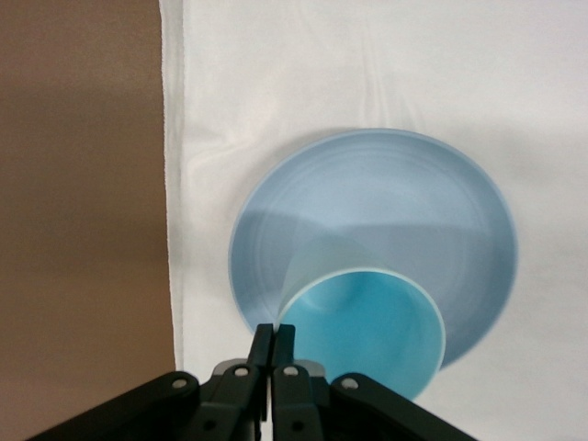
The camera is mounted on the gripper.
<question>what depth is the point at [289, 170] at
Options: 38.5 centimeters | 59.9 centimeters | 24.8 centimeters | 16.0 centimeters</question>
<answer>24.8 centimeters</answer>
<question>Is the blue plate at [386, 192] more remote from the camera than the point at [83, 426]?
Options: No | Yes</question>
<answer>Yes</answer>
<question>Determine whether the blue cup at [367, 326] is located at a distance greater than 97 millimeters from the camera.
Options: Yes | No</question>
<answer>Yes</answer>
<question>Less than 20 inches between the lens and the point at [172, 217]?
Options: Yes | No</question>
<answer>Yes</answer>
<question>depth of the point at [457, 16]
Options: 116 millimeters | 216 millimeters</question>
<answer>216 millimeters</answer>
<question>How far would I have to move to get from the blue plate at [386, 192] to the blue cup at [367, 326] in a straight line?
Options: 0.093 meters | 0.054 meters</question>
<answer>0.093 meters</answer>
